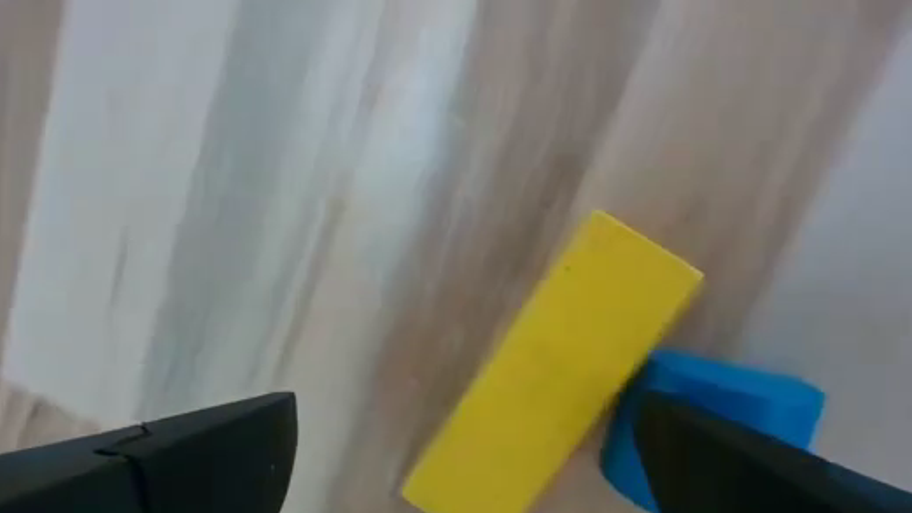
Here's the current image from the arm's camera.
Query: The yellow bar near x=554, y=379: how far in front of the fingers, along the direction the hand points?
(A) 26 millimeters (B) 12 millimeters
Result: (B) 12 millimeters
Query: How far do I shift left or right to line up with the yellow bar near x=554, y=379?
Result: 19 millimeters right
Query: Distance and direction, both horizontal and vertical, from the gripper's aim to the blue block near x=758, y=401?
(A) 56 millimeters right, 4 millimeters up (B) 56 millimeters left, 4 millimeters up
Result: (A) 56 millimeters right, 4 millimeters up
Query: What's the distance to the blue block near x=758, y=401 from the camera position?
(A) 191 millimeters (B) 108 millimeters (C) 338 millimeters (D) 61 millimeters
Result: (B) 108 millimeters
